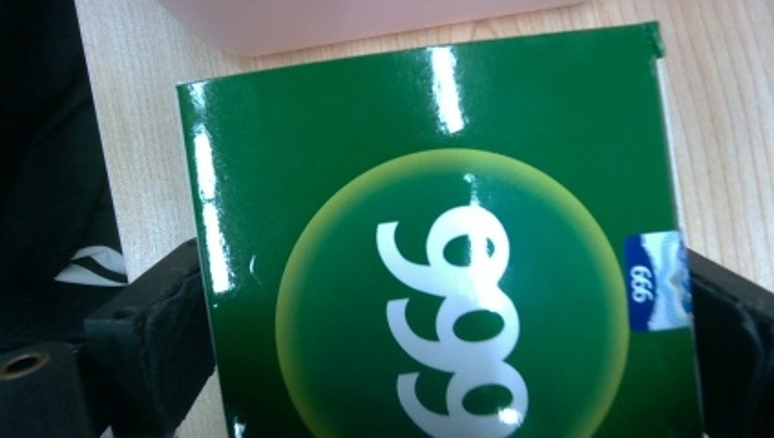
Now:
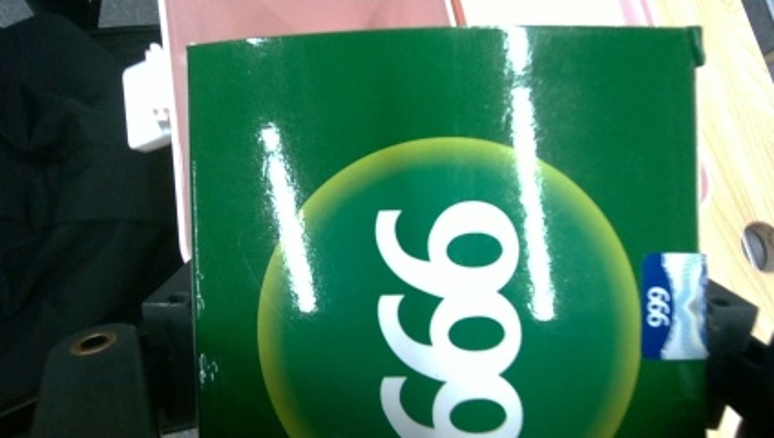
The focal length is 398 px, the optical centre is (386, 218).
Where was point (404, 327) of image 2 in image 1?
moved
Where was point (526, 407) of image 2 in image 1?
moved
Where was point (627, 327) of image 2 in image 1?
moved
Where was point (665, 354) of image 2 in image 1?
moved
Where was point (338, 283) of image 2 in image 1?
moved
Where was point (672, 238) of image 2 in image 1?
moved
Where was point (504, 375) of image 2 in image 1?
moved
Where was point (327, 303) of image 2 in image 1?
moved
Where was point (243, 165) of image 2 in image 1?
moved
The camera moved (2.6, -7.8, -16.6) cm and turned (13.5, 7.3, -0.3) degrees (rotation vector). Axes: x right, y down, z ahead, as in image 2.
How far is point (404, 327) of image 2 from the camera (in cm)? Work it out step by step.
Same point in image 1: it moved, so can't triangulate
Depth ≈ 6.3 cm
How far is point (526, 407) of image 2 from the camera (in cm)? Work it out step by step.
Same point in image 1: it moved, so can't triangulate
Depth ≈ 6.3 cm
